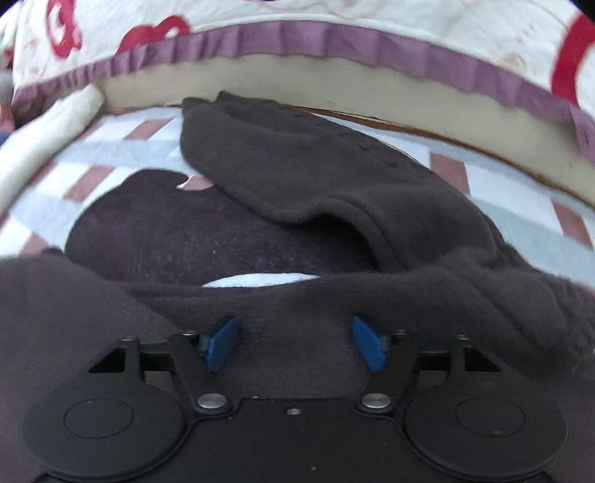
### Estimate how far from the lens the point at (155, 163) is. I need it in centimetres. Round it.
30 centimetres

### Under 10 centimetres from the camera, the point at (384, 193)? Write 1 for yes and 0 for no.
0

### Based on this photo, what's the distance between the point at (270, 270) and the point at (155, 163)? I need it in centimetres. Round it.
22 centimetres

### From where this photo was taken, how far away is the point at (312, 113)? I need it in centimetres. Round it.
35 centimetres

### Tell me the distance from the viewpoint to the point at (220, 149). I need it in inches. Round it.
11 inches

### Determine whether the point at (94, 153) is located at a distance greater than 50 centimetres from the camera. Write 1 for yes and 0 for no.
0

